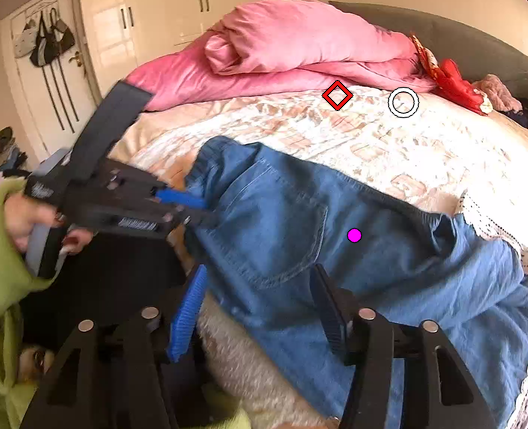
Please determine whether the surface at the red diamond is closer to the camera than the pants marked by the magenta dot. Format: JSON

{"answer": false}

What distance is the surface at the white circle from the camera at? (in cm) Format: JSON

{"answer_cm": 46.2}

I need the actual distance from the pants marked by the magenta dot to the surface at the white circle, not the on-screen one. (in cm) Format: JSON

{"answer_cm": 50.0}

